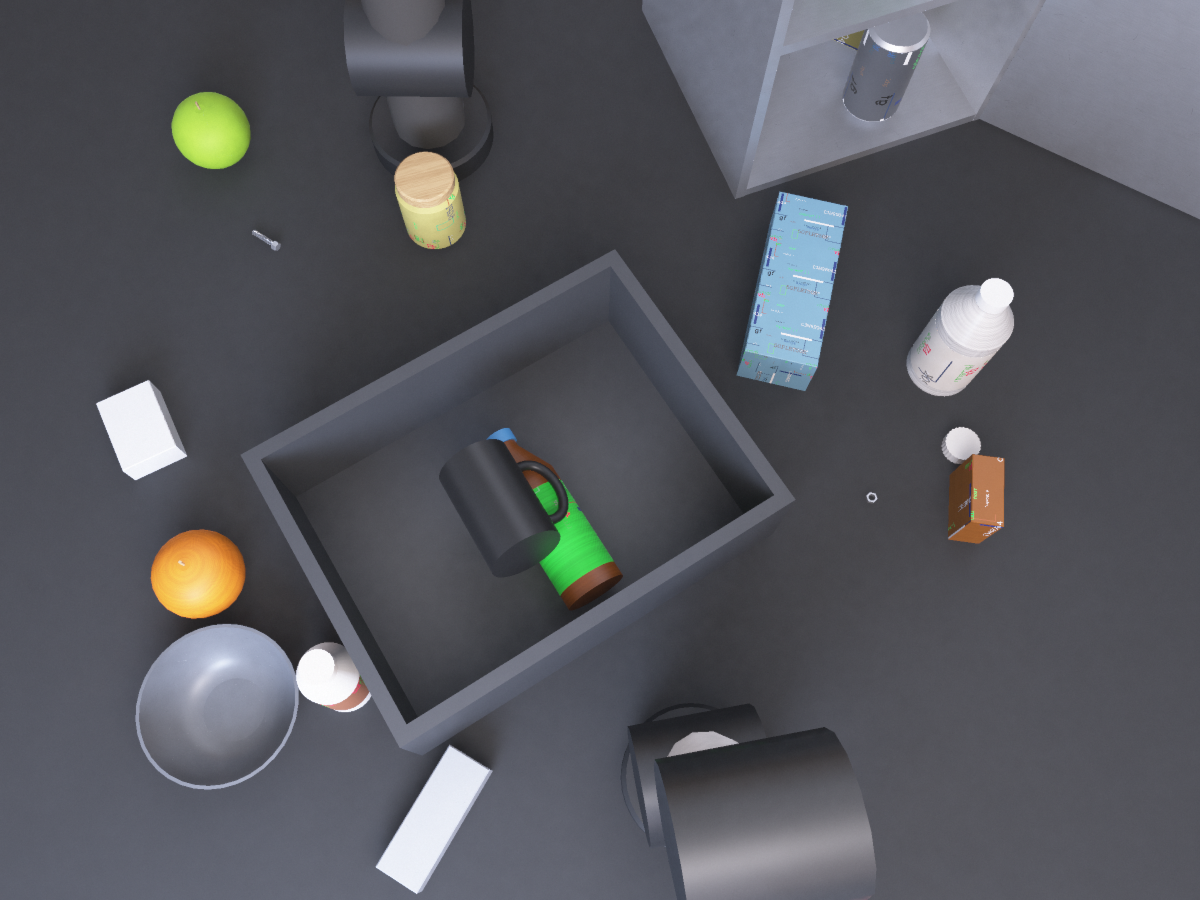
[INFO] sensor-to-can at (885,67) distance: 1086 mm
[INFO] measured depth of the box at (976,499): 966 mm
[INFO] depth to the block at (434,819): 899 mm
[INFO] the spot at (718,255) z distance from camera: 1128 mm
[INFO] depth at the spot at (547,461): 1043 mm
[INFO] lens-to-spot at (662,416) distance: 1061 mm
